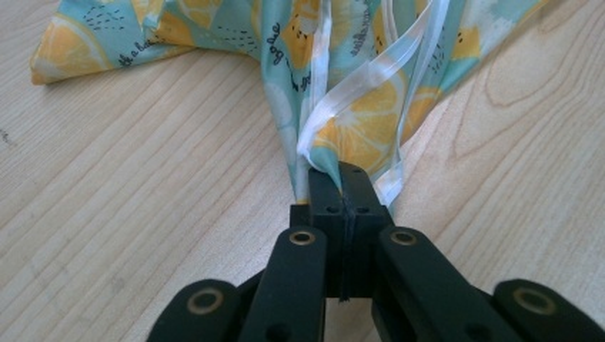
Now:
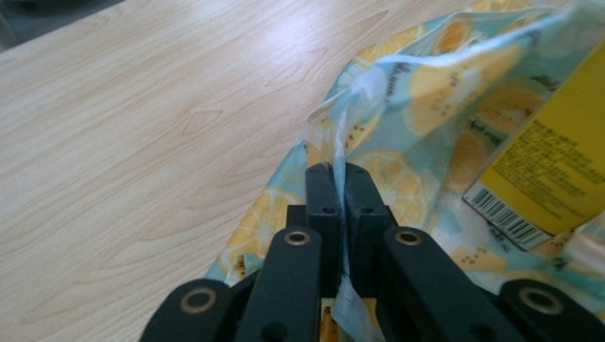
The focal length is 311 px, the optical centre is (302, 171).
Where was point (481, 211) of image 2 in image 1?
out of view
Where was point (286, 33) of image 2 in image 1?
out of view
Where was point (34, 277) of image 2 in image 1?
out of view
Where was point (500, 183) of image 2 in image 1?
out of view
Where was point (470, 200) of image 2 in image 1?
out of view
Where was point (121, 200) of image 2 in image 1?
out of view
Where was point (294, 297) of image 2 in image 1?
on the gripper
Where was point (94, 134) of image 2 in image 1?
out of view
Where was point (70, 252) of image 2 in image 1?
out of view
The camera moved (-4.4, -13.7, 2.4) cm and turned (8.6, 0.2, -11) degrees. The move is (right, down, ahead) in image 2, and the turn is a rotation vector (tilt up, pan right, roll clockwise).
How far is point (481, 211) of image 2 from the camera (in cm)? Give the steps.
Match in image 1: out of view, so can't triangulate
Estimated depth ≈ 16.6 cm
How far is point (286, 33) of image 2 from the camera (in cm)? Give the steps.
Match in image 1: out of view, so can't triangulate
Estimated depth ≈ 26.1 cm
